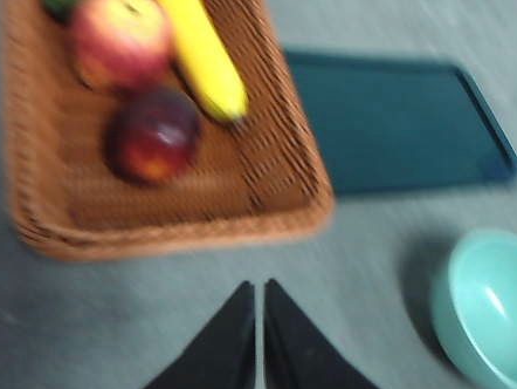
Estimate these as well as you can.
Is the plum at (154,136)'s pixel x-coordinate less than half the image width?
yes
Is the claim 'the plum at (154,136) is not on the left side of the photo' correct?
no
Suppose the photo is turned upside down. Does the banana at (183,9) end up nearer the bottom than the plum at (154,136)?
yes
